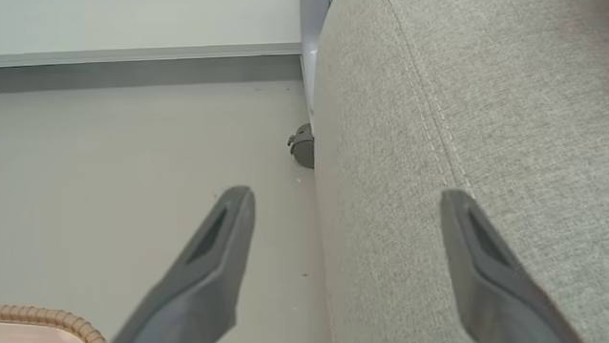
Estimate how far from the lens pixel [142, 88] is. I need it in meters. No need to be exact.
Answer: That's 0.76 meters.
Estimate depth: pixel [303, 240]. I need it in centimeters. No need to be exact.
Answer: 55 centimeters, roughly.
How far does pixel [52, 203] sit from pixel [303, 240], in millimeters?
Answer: The distance is about 319 millimeters.
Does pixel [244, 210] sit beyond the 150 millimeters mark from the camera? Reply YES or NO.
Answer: NO
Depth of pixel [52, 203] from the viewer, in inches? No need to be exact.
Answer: About 24 inches from the camera.
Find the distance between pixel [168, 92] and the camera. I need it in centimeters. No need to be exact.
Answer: It's roughly 75 centimeters from the lens.
